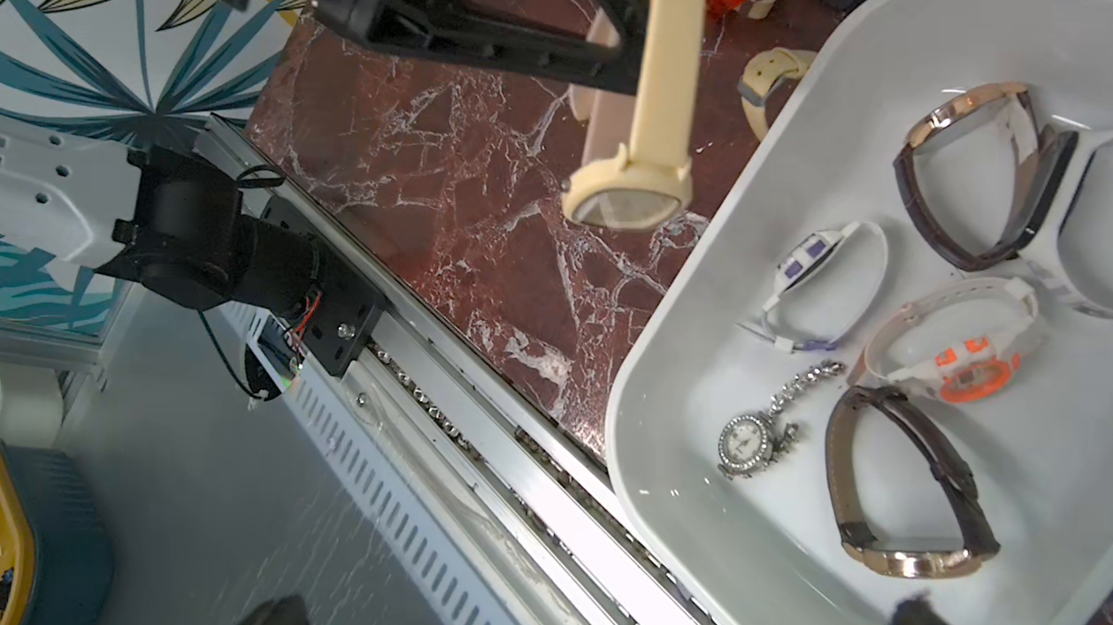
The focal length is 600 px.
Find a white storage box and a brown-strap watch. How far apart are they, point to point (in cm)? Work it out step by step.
White storage box: pixel (1098, 437), depth ≈ 22.2 cm
Brown-strap watch: pixel (892, 561), depth ≈ 21.9 cm
Offset in the image plane ≈ 8.9 cm
Depth offset = 22.2 - 21.9 = 0.3 cm
Total distance = √(offset in the image plane² + depth offset²) = √(8.9² + 0.3²) = 8.9 cm
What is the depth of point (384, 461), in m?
0.41
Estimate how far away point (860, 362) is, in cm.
26.7
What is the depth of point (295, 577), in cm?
43.1
